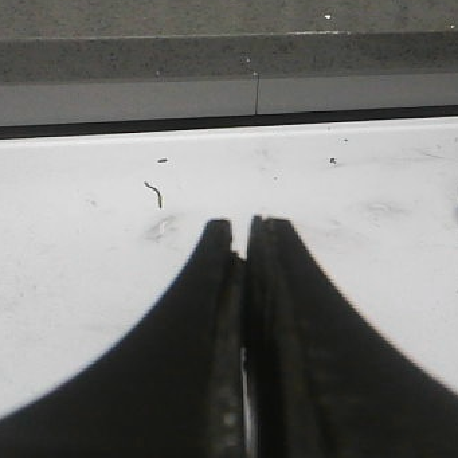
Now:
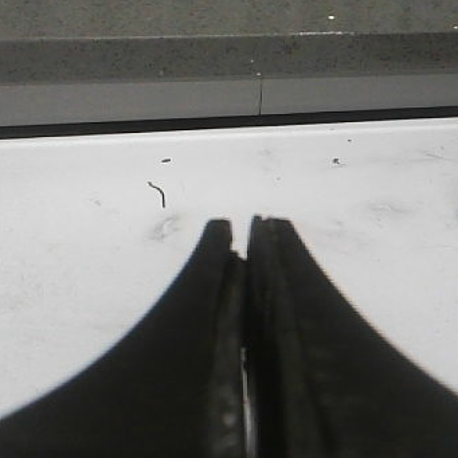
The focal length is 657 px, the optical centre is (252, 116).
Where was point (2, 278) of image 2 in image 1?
out of view
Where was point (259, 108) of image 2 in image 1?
[256, 107]
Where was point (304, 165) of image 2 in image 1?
[301, 165]
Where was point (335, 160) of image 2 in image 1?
[331, 160]
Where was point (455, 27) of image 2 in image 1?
[452, 26]
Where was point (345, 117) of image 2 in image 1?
[342, 116]
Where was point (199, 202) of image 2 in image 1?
[197, 202]
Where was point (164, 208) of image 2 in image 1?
[161, 209]
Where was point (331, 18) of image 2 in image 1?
[327, 17]
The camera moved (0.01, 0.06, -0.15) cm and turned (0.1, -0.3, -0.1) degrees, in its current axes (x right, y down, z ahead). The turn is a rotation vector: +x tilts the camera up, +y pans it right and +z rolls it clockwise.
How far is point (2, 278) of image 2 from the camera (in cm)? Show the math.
Same point in image 1: out of view, so can't triangulate
Depth by eye ≈ 44.3 cm
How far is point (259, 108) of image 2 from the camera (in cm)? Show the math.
Same point in image 1: (256, 107)
Lens distortion: small
With the camera's turn undone = (256, 107) rotated by (-0.1, 0.3, 0.1) degrees = (259, 108)
Parallax in x = 259 − 259 = 0 px, too small to triangulate
Depth by eye ≈ 60.3 cm
